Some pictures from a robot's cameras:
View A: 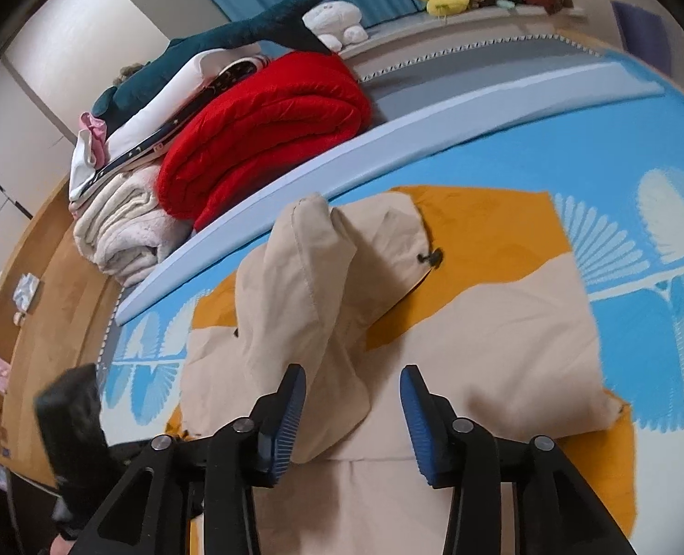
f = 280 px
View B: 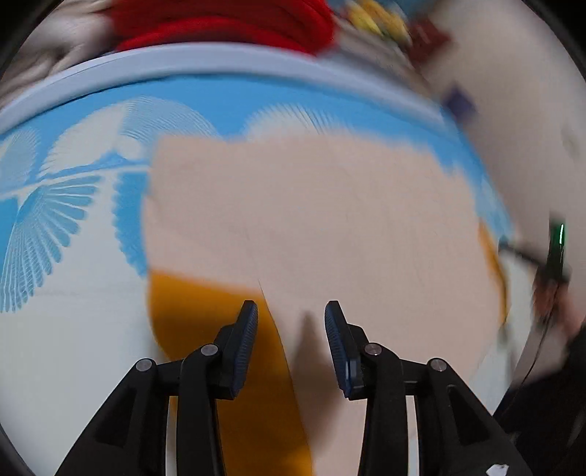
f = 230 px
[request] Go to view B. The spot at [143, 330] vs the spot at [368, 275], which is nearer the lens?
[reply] The spot at [143, 330].
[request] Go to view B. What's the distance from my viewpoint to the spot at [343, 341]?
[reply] ~8.6 centimeters.
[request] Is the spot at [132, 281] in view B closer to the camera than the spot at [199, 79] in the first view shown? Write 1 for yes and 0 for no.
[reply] 1
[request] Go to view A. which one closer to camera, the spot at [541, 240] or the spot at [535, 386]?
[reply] The spot at [535, 386].
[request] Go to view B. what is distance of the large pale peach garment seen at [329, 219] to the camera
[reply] ~22.4 centimeters.
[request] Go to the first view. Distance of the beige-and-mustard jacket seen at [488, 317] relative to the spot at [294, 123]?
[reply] ~50.6 centimeters.
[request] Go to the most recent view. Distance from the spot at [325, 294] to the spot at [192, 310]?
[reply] ~11.0 centimeters.
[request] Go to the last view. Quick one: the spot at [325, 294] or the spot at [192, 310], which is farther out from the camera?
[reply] The spot at [325, 294].
